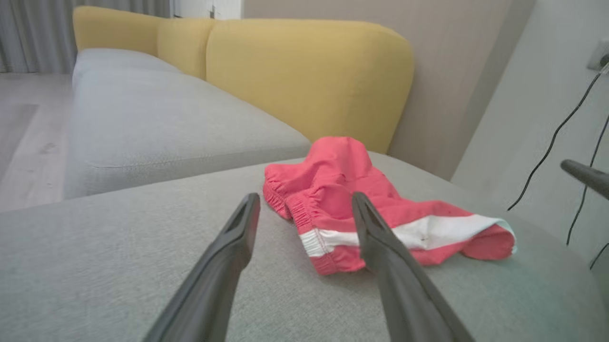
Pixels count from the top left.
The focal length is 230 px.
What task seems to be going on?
Probably picking up a garment
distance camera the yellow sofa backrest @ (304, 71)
Estimated at 0.74m.
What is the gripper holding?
Nothing that can be seen
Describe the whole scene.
A crumpled pinkish-red garment with a white stripe lies on a grey sofa seat, with two dark gripper fingers in front of it. Yellow backrests run along the sofa behind it. Dark cables hang by a pale wall on the right, and a light floor and grey curtain are visible on the left.
